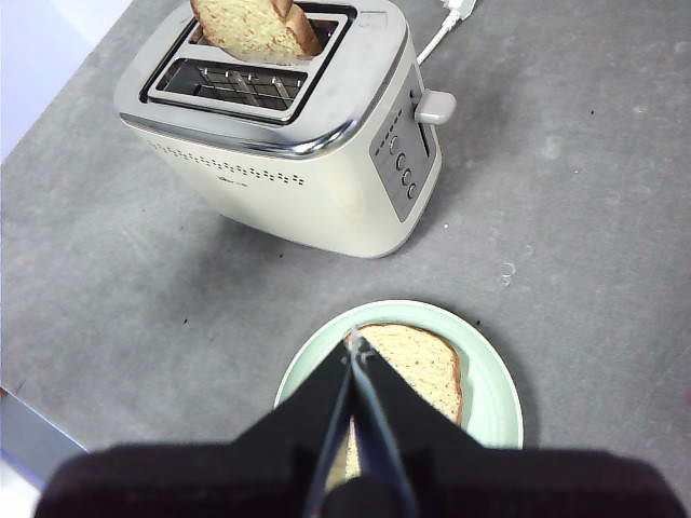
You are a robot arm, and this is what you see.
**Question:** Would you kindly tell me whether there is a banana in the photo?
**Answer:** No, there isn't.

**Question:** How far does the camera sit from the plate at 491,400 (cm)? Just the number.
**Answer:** 38.5

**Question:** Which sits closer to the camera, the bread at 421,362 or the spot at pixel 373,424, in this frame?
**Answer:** spot at pixel 373,424

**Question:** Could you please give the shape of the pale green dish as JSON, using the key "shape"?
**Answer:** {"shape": "round"}

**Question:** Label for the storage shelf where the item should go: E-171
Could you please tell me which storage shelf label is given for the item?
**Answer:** The storage shelf label given is E-171.

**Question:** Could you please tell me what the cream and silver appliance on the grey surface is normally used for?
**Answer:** It is normally used for toasting slices of bread.

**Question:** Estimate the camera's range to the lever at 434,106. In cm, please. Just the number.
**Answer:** 37.9

